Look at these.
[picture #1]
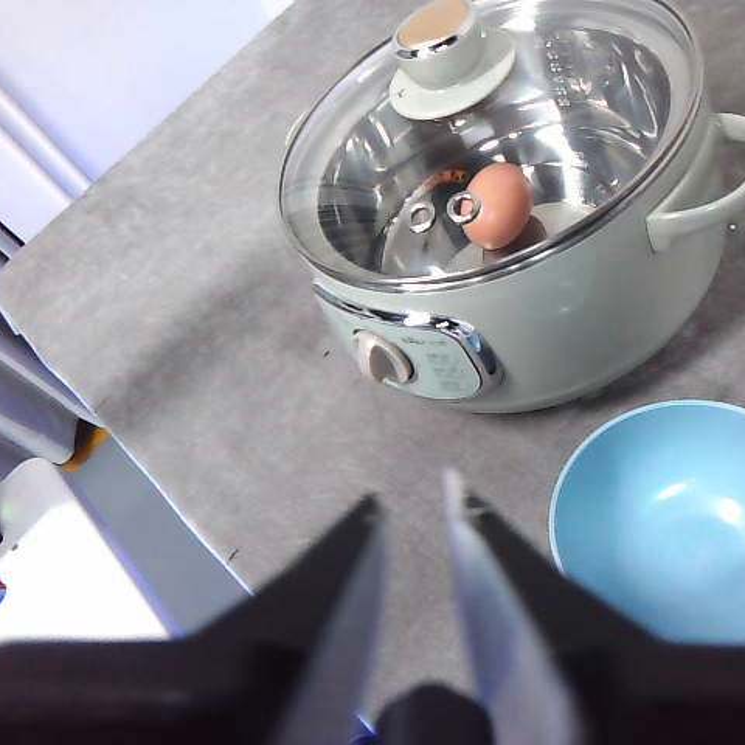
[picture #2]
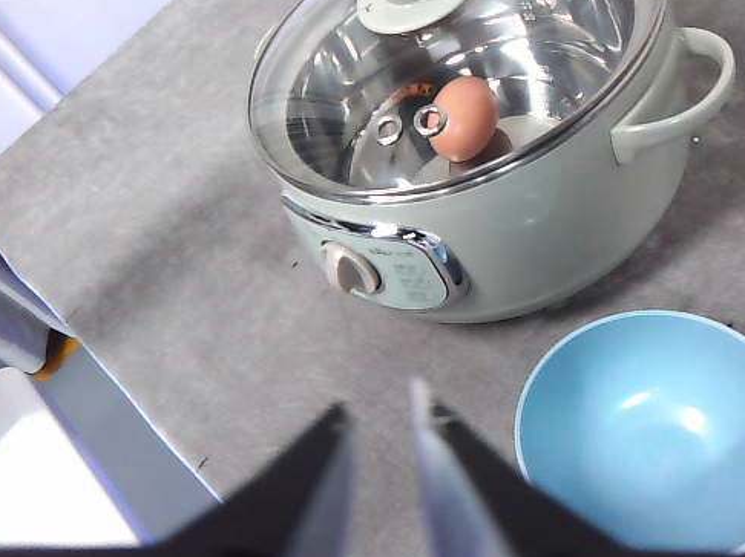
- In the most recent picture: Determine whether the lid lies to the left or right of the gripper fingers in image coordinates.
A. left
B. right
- B
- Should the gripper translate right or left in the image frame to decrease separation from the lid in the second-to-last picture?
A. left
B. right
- B
